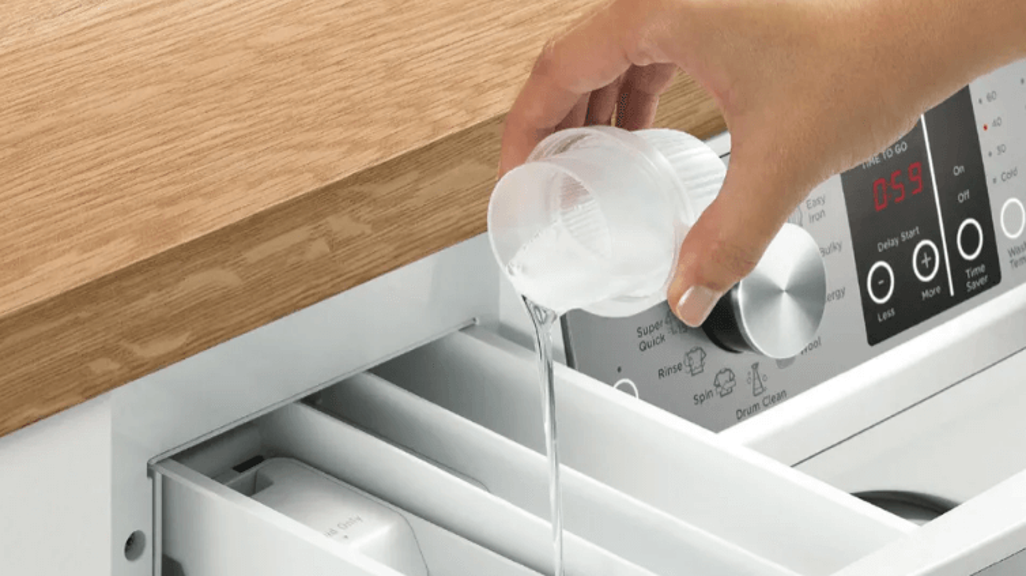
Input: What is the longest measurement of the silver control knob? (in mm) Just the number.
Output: 50
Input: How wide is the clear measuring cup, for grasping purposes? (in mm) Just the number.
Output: 61
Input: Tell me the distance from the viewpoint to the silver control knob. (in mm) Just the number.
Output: 914
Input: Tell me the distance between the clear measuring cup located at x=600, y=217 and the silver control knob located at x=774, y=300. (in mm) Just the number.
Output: 160
